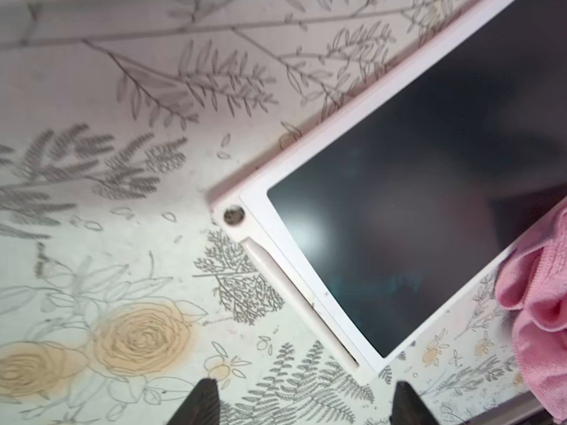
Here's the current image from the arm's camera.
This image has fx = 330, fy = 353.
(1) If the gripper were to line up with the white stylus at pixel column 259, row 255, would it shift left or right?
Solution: The answer is left.
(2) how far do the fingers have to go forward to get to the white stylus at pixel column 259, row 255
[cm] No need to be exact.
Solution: About 6 cm.
